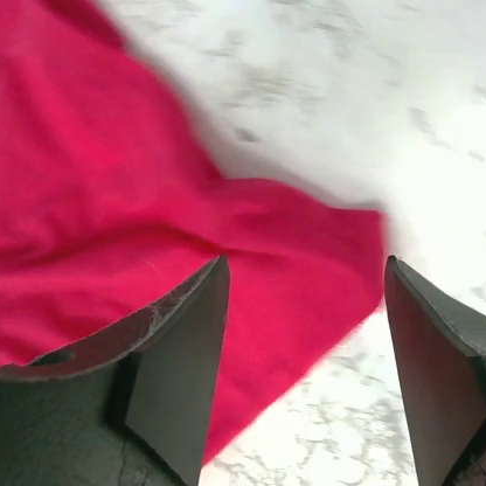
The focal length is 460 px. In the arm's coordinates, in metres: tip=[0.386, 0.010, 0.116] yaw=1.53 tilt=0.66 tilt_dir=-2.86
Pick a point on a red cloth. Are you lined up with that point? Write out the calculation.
Red cloth: pixel (85, 202)
Spot straight below the gripper: (351, 200)
Offset right in the picture: about -0.161 m
Offset up in the picture: about -0.008 m
Picture right, in the arm's axes = (cos(yaw), sin(yaw)) = (cos(1.53), sin(1.53)) = (0.041, 0.999)
Picture up, in the arm's axes = (-sin(yaw), cos(yaw)) = (-0.999, 0.041)
Move = offset right * picture right + offset up * picture up = -0.161 * (0.041, 0.999) + (-0.008) * (-0.999, 0.041) = (0.001, -0.161) m
Goal = tip + move = (0.386, 0.010) + (0.001, -0.161) = (0.387, -0.151) m
Length of the move = sqrt(0.001^2 + (-0.161)^2) = 0.161 m
Lined up (within 0.02 m)? 0.161 >= 0.02, so no
